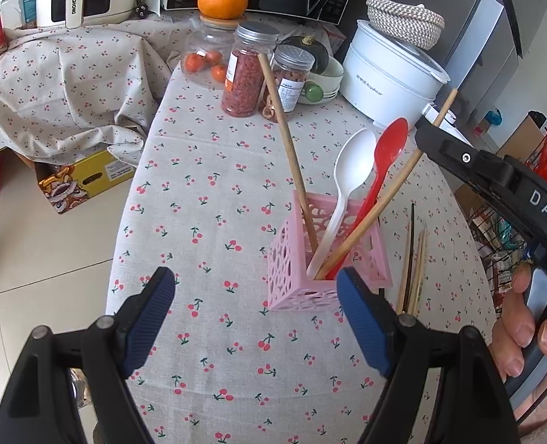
- which of the spot at pixel (219,110) and the spot at pixel (277,107) does the camera see from farther away
Answer in a sentence.
- Depth comparison of the spot at pixel (219,110) and the spot at pixel (277,107): the farther is the spot at pixel (219,110).
- Quick check: how far is the spot at pixel (230,219) from the spot at pixel (274,39)? Answer in a sentence.
- Between the spot at pixel (230,219) and the spot at pixel (274,39), the distance is 24.2 cm.
- At what distance from the camera does the spot at pixel (230,219) appear? Answer in a sentence.
- In camera coordinates, the spot at pixel (230,219) has a depth of 27.8 cm.
- Give me the range from the camera to the spot at pixel (355,55). Answer in a sentence.
- The camera is separated from the spot at pixel (355,55) by 40.4 cm.
